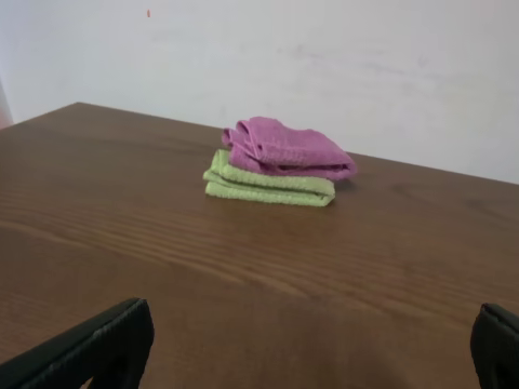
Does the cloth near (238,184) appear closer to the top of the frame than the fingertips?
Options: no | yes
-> yes
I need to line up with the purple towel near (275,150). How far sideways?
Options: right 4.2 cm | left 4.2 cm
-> left 4.2 cm
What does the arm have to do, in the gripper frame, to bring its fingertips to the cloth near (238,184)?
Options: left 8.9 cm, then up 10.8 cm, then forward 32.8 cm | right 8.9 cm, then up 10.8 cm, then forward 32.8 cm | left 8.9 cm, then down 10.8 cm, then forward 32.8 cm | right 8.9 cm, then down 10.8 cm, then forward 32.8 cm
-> left 8.9 cm, then down 10.8 cm, then forward 32.8 cm
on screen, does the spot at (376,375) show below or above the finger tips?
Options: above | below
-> below
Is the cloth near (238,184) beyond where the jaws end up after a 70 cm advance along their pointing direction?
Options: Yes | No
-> No
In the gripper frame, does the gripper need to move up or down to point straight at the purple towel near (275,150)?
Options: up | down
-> down
